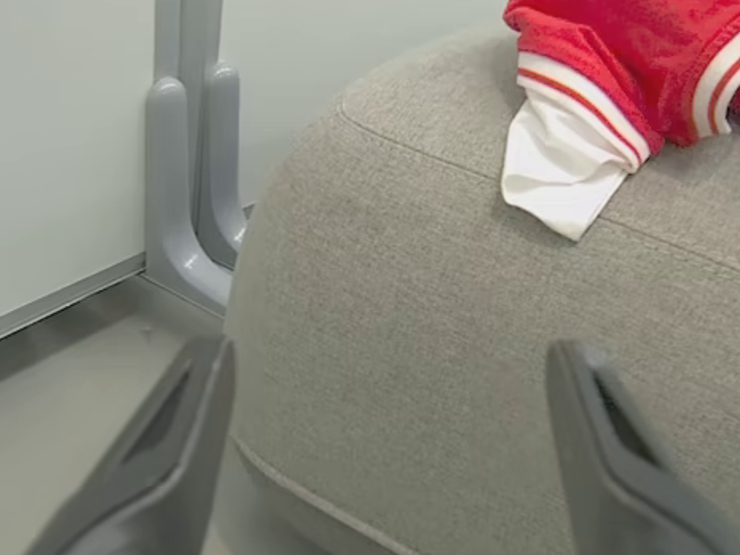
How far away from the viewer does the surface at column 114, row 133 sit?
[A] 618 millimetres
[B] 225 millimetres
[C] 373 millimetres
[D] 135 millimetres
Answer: A
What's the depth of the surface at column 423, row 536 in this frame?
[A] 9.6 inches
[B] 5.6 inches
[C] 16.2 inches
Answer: C
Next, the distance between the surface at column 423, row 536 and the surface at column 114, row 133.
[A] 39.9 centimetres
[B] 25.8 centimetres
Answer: A
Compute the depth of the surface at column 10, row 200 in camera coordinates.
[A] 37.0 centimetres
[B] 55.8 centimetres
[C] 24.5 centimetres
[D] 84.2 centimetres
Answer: B
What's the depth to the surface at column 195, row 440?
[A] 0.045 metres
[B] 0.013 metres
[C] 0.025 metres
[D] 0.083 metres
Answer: D
